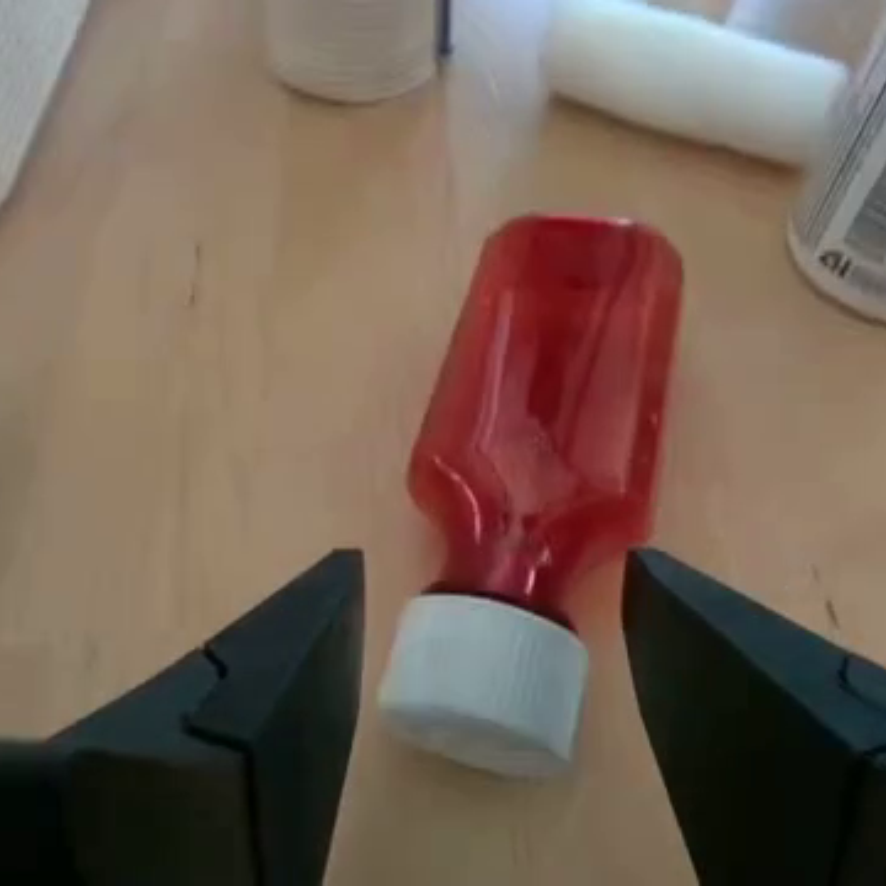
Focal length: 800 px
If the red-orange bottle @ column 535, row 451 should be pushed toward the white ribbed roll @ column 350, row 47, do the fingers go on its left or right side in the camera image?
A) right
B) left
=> A) right
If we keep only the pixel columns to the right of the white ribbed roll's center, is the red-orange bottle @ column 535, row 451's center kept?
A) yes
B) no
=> A) yes
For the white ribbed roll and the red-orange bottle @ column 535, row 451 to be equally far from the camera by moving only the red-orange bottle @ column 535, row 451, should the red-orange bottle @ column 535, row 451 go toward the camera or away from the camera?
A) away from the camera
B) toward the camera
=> A) away from the camera
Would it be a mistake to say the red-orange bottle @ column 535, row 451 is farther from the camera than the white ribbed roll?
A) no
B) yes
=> B) yes
